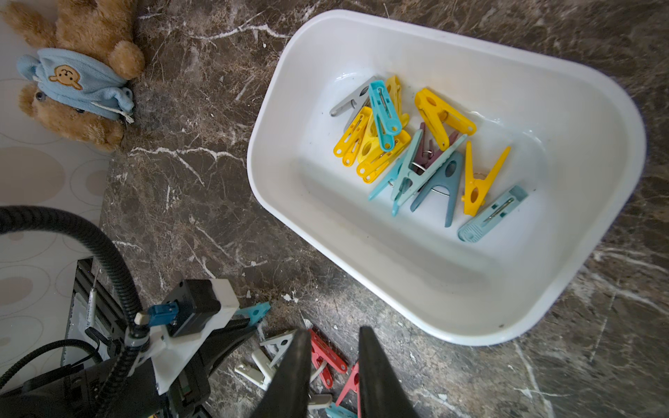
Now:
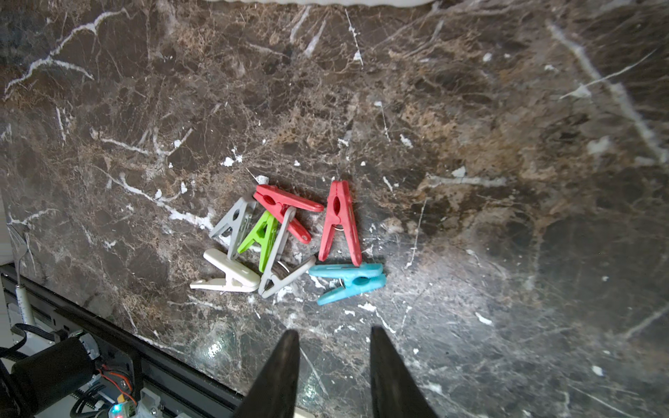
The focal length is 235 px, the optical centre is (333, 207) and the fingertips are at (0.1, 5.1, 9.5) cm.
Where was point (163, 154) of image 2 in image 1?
[241, 264]
